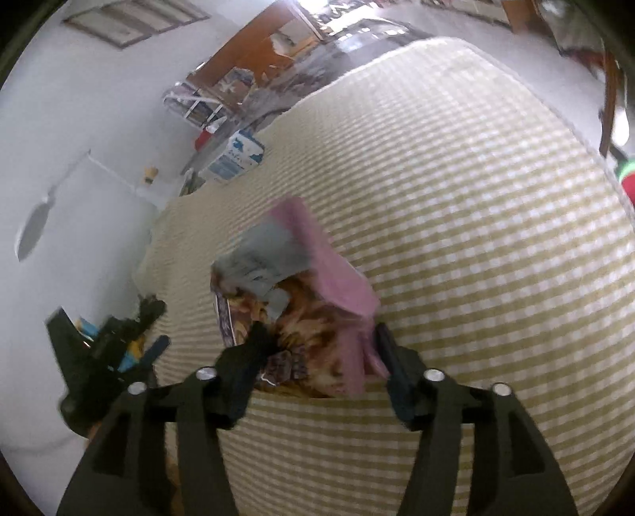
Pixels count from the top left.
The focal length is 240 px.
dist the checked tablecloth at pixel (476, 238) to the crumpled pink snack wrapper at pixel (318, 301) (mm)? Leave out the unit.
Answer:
95
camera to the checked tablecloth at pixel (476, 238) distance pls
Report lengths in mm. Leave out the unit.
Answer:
115
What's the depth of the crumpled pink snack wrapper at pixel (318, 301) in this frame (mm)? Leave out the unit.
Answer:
102
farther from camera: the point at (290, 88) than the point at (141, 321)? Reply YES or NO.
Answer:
YES
